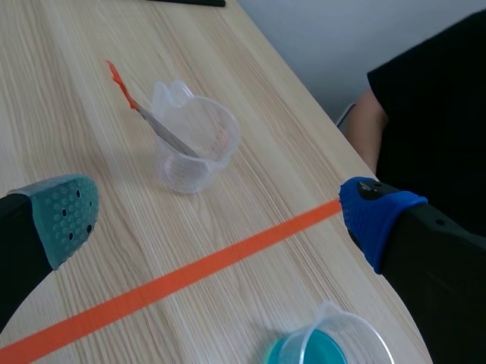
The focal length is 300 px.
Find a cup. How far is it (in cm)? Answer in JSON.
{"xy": [201, 123], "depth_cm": 36.2}
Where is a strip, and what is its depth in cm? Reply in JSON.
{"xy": [29, 349], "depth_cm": 23.8}
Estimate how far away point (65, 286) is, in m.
0.270
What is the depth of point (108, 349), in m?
0.256
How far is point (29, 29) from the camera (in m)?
0.418
